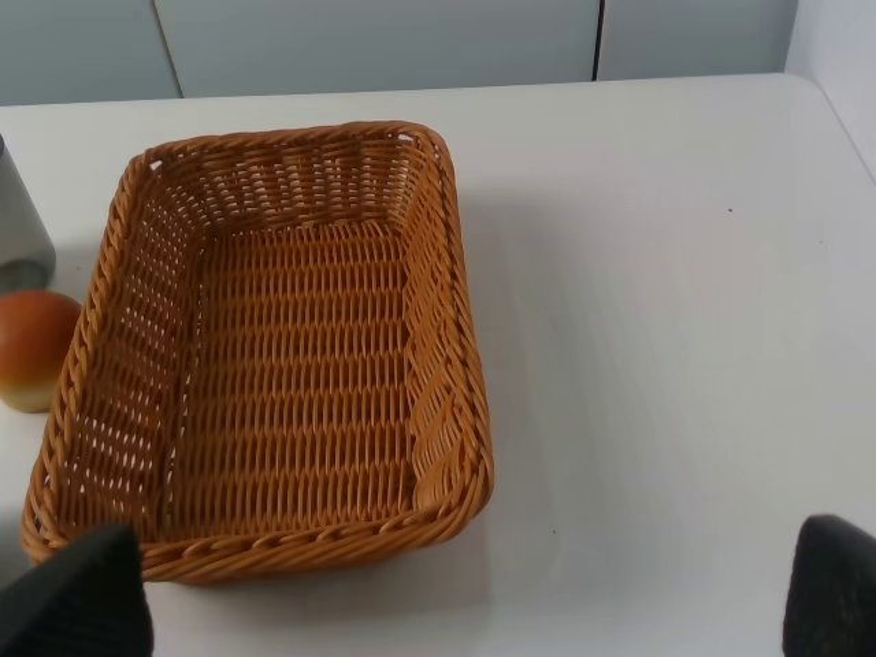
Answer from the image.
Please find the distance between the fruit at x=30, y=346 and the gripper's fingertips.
15.4in
